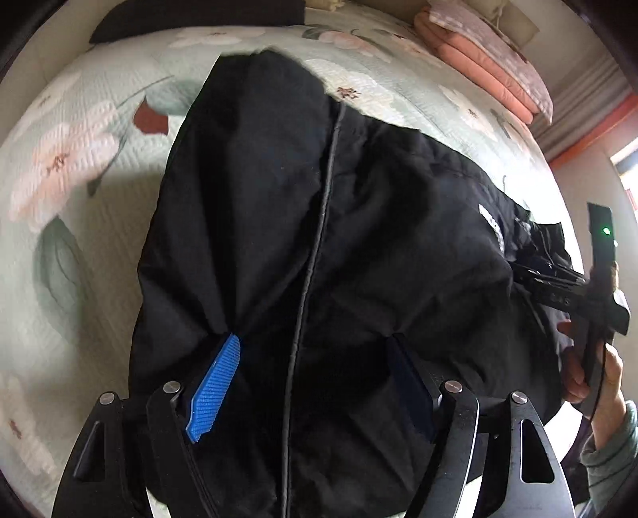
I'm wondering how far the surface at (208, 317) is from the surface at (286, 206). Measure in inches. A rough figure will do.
Around 3 in.
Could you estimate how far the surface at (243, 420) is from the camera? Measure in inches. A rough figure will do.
Around 4 in.
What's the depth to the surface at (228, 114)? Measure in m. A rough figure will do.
Around 0.10 m.
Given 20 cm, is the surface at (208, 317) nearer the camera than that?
Yes.
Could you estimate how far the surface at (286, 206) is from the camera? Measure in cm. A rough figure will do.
Around 12 cm.
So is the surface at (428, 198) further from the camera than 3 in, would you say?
Yes.
